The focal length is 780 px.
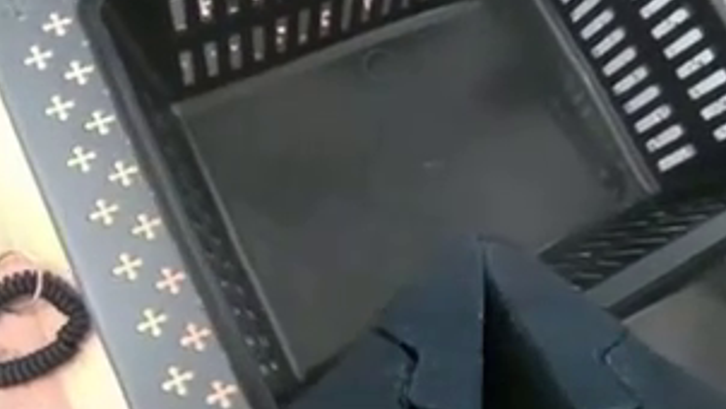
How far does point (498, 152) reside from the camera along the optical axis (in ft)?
0.766

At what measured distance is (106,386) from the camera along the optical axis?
0.329m

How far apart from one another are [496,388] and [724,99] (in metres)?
0.157

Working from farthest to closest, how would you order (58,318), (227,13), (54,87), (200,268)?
(58,318), (54,87), (227,13), (200,268)

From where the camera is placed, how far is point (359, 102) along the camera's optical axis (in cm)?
23.0

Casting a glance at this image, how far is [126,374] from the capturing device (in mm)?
202

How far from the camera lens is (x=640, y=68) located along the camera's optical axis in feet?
0.754

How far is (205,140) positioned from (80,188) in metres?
0.035

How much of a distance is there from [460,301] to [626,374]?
2.0cm

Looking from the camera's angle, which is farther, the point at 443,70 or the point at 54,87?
the point at 443,70

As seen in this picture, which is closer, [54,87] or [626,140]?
[54,87]

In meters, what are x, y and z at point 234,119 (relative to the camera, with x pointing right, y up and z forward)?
(-0.036, 0.025, 0.221)

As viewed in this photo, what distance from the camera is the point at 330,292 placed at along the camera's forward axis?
0.215 meters

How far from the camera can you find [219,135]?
0.720ft

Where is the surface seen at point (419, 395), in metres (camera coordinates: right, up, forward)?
(0.005, -0.015, 0.064)

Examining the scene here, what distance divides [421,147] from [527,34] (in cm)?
5.4

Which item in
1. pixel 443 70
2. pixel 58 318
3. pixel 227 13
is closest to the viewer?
pixel 227 13

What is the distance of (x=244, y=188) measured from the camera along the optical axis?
217mm

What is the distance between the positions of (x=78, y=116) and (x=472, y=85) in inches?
4.49

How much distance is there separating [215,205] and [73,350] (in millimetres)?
145

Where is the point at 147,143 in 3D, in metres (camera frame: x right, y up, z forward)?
(-0.045, 0.013, 0.165)

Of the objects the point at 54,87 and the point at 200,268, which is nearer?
the point at 200,268

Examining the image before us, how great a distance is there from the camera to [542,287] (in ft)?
0.280
